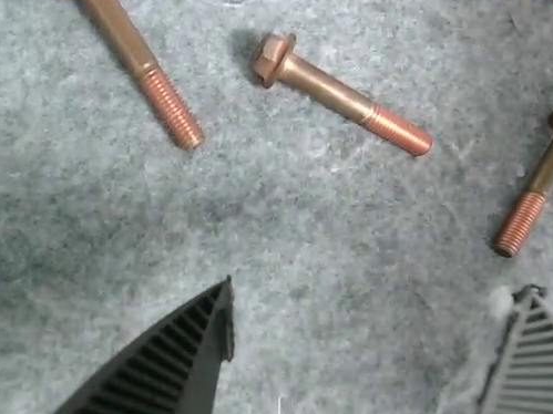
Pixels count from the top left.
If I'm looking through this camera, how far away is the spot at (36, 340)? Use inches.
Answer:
about 5.7 inches
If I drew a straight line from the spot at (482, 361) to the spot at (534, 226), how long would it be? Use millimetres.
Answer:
about 61 millimetres
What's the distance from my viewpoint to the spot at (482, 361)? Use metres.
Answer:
about 0.187 metres
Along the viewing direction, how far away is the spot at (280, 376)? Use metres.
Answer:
about 0.163 metres
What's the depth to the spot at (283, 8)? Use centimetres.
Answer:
about 19.2 centimetres
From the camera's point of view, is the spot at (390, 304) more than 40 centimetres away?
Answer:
nope
